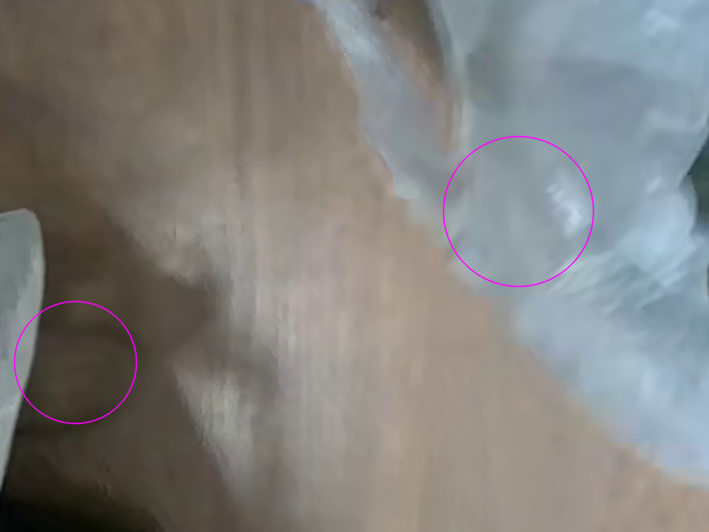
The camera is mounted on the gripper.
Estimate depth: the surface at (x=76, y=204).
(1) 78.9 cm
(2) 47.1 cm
(2)
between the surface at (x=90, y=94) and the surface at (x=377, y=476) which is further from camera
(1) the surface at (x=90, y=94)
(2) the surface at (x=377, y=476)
(2)
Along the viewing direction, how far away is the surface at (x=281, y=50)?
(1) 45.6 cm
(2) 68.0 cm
(1)
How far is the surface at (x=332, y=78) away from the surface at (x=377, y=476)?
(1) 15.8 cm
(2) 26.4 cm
(2)
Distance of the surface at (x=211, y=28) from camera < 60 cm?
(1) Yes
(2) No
(1)
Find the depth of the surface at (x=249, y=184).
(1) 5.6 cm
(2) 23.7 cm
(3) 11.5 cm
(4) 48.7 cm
(4)
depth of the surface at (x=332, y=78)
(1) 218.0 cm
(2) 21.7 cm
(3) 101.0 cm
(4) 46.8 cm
(4)
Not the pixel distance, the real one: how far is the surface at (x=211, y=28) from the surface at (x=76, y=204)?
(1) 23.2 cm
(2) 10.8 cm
(2)
